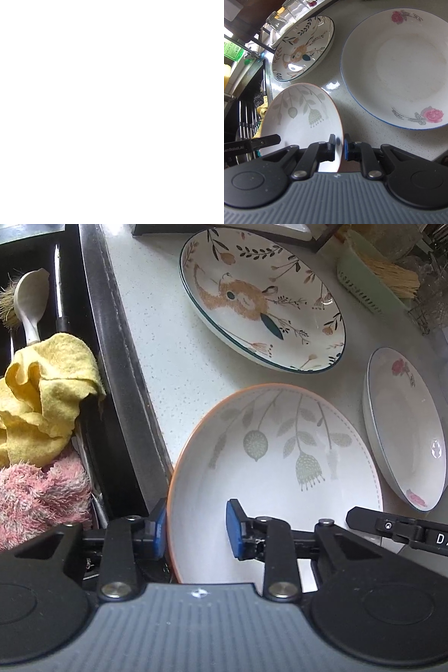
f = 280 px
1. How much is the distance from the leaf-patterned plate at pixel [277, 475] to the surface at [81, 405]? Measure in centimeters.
15.2 centimeters
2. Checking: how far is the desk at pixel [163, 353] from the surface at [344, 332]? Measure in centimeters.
18.9 centimeters
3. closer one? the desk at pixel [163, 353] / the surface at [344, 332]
the desk at pixel [163, 353]
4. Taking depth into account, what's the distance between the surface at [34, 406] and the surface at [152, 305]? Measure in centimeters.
12.7 centimeters
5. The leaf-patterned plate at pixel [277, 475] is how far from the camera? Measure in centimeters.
20.9 centimeters
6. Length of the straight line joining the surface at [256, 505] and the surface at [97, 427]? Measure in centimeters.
12.8 centimeters
